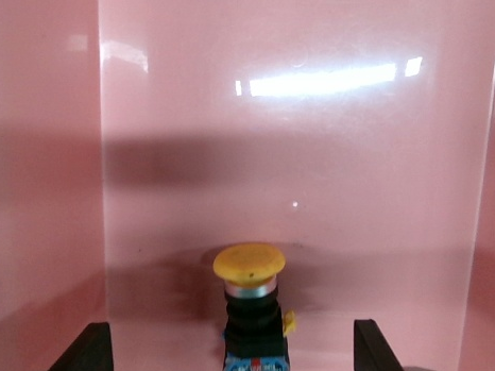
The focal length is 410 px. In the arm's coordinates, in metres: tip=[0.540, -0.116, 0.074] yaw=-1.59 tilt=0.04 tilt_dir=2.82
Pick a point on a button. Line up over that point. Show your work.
Button: pixel (253, 327)
Spot straight below the gripper: (239, 283)
Gap right in the picture ≈ 0.007 m
Gap up in the picture ≈ -0.028 m
Picture right, in the arm's axes = (cos(yaw), sin(yaw)) = (cos(-1.59), sin(-1.59)) = (-0.019, -1.000)
Picture up, in the arm's axes = (-sin(yaw), cos(yaw)) = (1.000, -0.019)
Move = gap right × picture right + gap up × picture up = 0.007 × (-0.019, -1.000) + (-0.028) × (1.000, -0.019) = (-0.028, -0.006) m
Target = tip + move = (0.540, -0.116) + (-0.028, -0.006) = (0.512, -0.122) m
Length of the move = √((-0.028)² + (-0.006)²) = 0.029 m
Lined up to begin with (within 0.02 m)? 0.029 ≥ 0.02, so no
